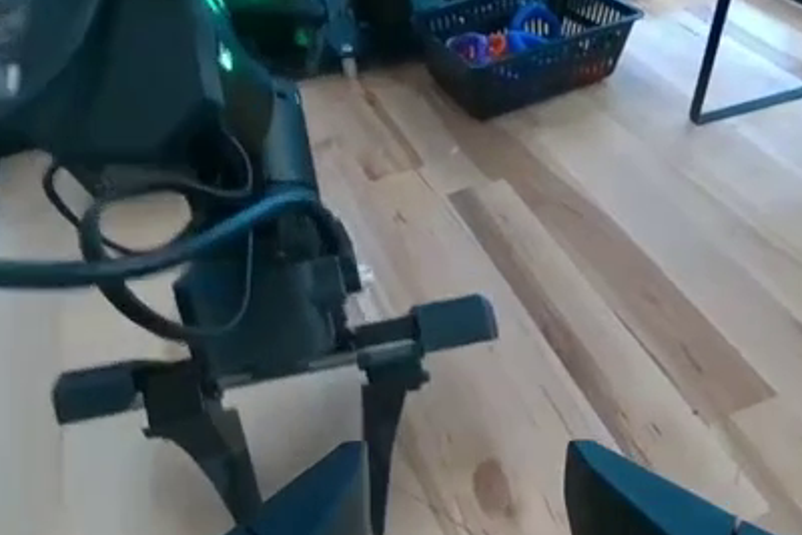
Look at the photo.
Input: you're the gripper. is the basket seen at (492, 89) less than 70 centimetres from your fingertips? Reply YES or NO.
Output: YES
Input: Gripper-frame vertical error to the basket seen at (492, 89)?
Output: up by 7.0 centimetres
